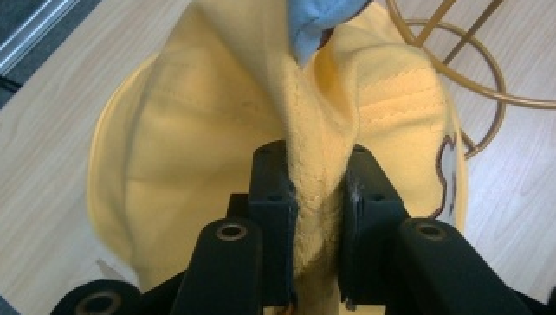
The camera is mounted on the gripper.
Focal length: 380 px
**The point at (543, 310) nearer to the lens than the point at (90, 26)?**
Yes

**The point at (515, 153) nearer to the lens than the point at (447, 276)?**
No

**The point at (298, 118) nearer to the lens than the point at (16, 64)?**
Yes

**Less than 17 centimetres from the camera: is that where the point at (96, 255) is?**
No

